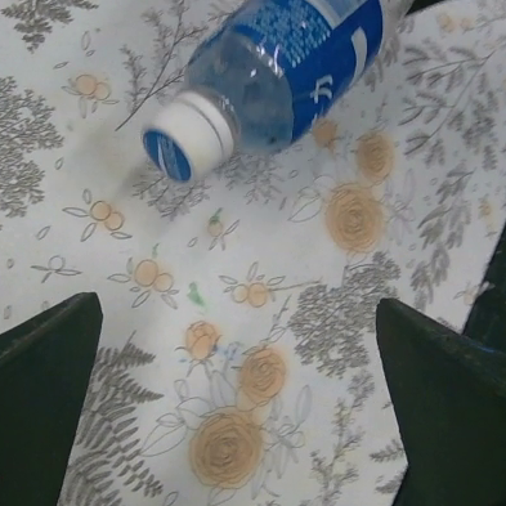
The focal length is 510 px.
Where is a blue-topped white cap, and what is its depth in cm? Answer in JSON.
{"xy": [189, 139], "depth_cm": 18.2}
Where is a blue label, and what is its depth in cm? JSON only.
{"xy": [316, 17], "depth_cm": 19.6}
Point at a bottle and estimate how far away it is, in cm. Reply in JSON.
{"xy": [267, 75], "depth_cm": 18.8}
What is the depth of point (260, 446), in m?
0.265
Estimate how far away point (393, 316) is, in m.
0.133
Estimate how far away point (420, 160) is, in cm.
32.4
